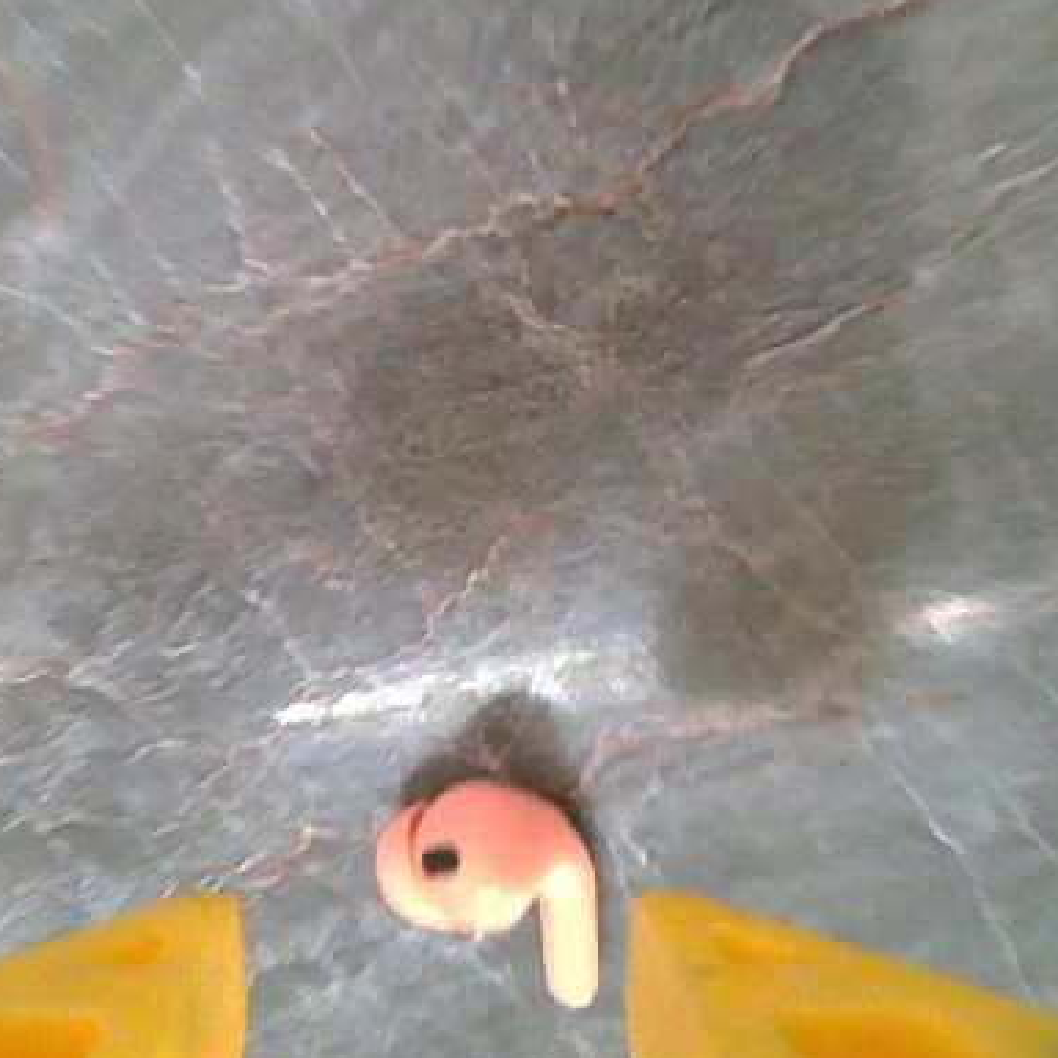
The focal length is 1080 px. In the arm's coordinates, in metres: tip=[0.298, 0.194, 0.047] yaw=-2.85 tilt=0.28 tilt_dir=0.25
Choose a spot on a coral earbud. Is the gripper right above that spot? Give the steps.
Coral earbud: at (491, 849)
Going straight down, the gripper lands at: (499, 771)
Gap right in the image ≈ 0.001 m
Gap up in the image ≈ -0.007 m
Image right, in the arm's axes = (cos(yaw), sin(yaw)) = (cos(-2.85), sin(-2.85)) = (-0.958, -0.287)
Image up, in the arm's axes = (-sin(yaw), cos(yaw)) = (0.287, -0.958)
Move = gap right × image right + gap up × image up = 0.001 × (-0.958, -0.287) + (-0.007) × (0.287, -0.958) = (-0.003, 0.006) m
New position = tip + move = (0.298, 0.194) + (-0.003, 0.006) = (0.295, 0.200) m
Distance to move = √((-0.003)² + 0.006²) = 0.007 m
Lined up (within 0.02 m)? 0.007 < 0.02, so yes
